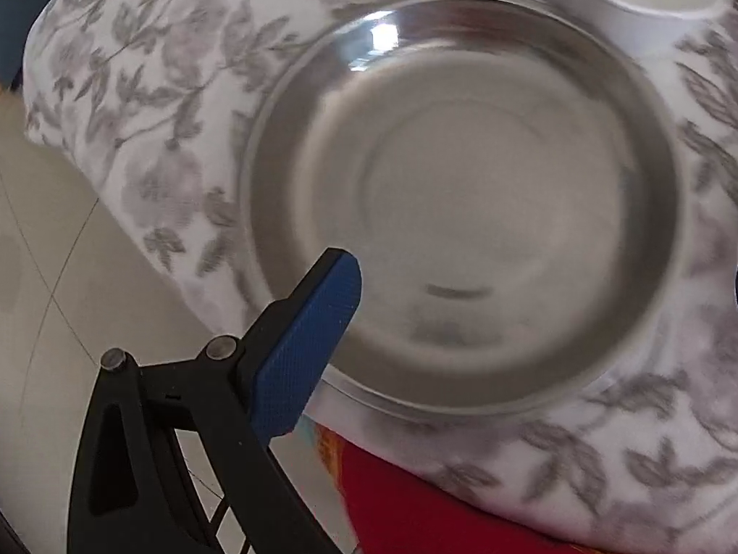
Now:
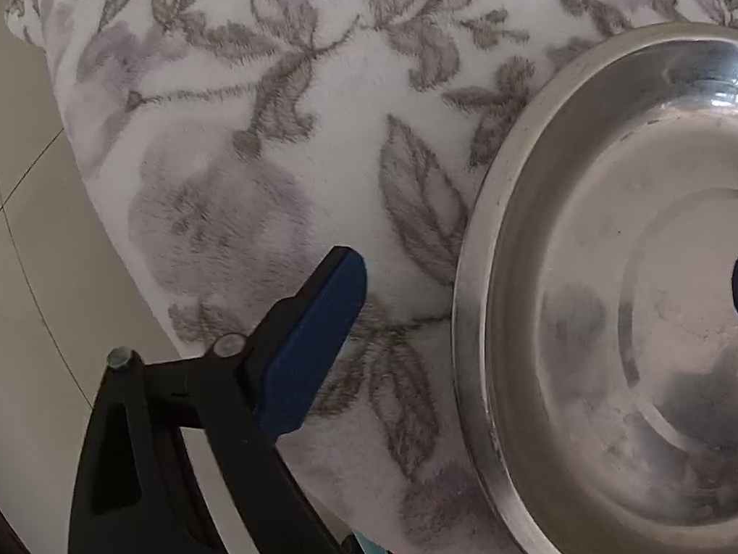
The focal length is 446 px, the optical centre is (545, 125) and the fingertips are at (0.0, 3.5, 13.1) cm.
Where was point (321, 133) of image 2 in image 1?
[204, 129]
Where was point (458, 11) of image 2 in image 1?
[269, 41]
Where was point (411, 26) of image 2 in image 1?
[245, 59]
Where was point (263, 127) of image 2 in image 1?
[179, 134]
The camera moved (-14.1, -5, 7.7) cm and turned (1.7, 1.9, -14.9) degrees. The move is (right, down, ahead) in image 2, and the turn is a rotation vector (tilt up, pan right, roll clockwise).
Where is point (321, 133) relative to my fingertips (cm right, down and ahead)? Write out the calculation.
Match in image 1: (204, 129)
Lens distortion: too large to triangulate
Estimated depth: about 13.6 cm
Right of the camera: about -7.5 cm
Down from the camera: about 0.3 cm
From the fingertips = (right, down, depth) - fingertips = (-7.5, 0.3, 13.6) - (0.0, 3.5, 13.1) = (-7.5, -3.2, 0.5) cm
Would the fingertips close on that exact spot? no
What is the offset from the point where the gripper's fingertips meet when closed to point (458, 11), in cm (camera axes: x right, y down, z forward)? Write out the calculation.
Match in image 1: (269, 41)
Lens distortion: too large to triangulate
Estimated depth: about 17.6 cm
Right of the camera: about -3.6 cm
Down from the camera: about -4.7 cm
From the fingertips = (right, down, depth) - fingertips = (-3.6, -4.7, 17.6) - (0.0, 3.5, 13.1) = (-3.6, -8.2, 4.5) cm
Would the fingertips close on that exact spot? no
